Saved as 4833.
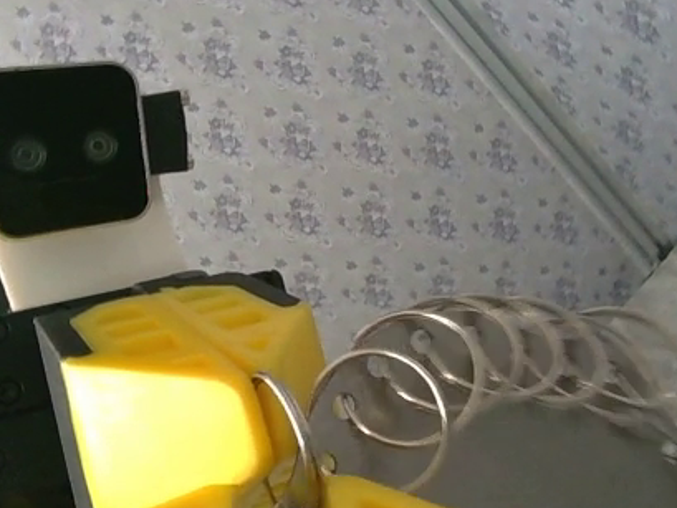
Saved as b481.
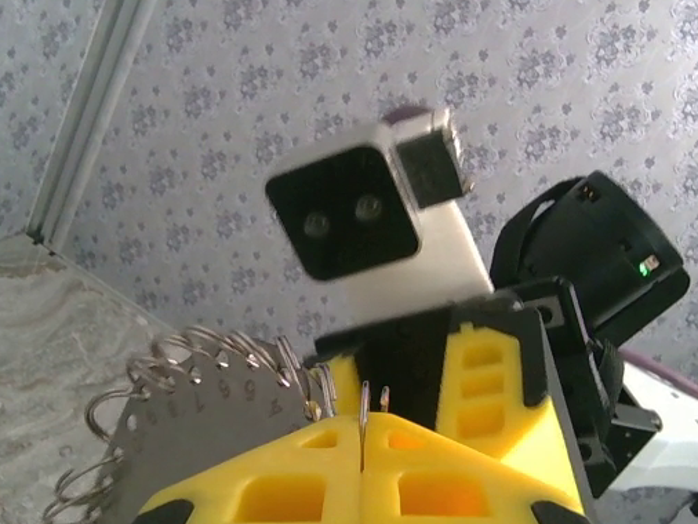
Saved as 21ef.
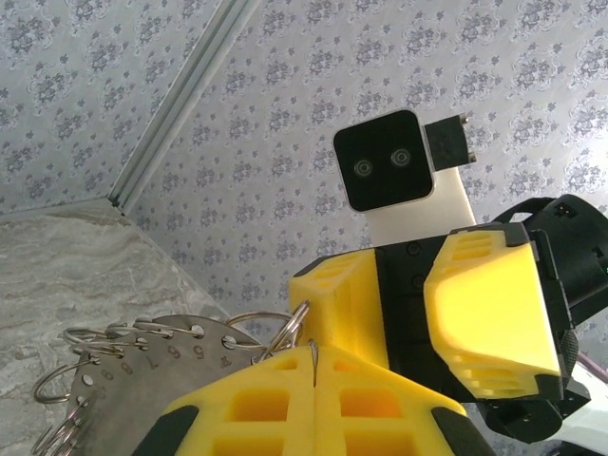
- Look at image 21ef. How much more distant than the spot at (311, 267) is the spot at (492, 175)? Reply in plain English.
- The spot at (492, 175) is 19.0 inches farther back.
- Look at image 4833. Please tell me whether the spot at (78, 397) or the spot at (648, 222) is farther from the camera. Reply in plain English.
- That's the spot at (648, 222).
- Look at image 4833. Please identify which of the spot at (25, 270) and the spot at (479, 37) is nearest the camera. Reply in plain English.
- The nearer one is the spot at (25, 270).
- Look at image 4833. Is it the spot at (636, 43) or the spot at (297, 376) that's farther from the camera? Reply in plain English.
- The spot at (636, 43) is further away.
